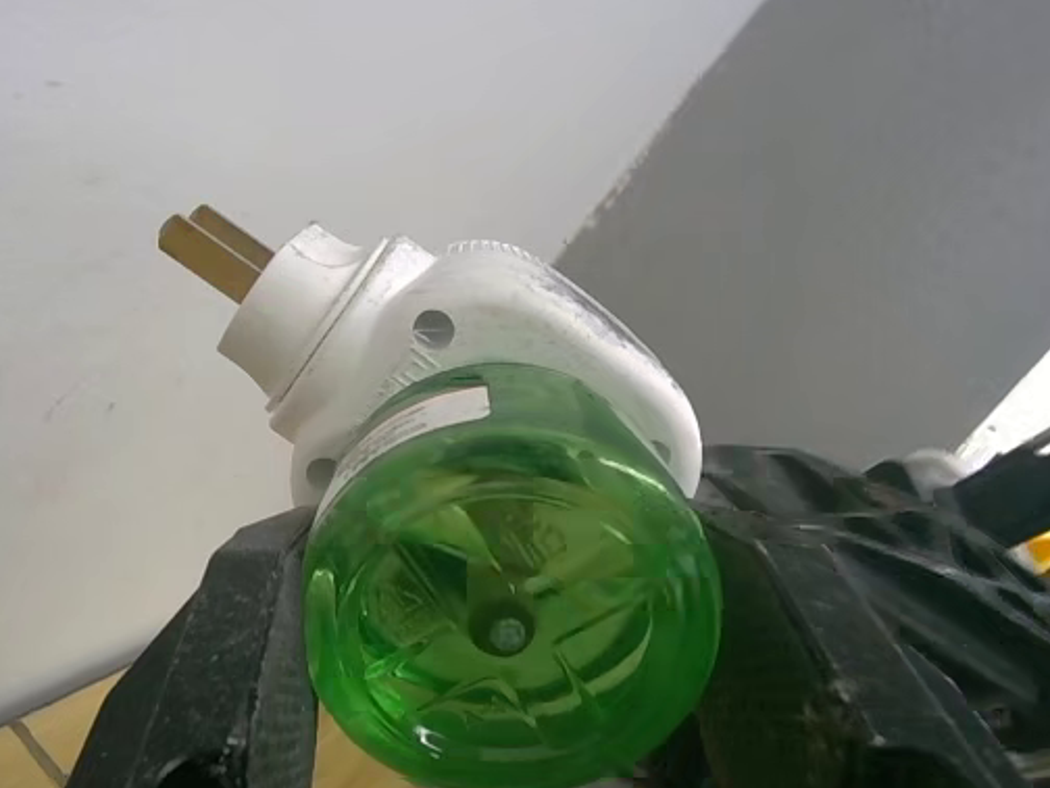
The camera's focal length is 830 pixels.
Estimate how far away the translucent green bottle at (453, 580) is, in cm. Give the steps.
True size ~ 4.1 cm
Edges: (307, 580), (717, 580)
Size in pixels = 717 - 307 = 410 px
Depth = focal length * true size / size in pixels = 830 * 4.1 / 410 = 8.3 cm
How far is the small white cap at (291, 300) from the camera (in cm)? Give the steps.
True size ~ 2.1 cm
Edges: (248, 371), (331, 237)
Size in pixels = sqrt((331 - 248)**2 + (371 - 237)**2) = 158 px
Depth = focal length * true size / size in pixels = 830 * 2.1 / 158 = 11.0 cm
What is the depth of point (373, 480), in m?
0.083
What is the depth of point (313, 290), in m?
0.107
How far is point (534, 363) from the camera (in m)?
0.103
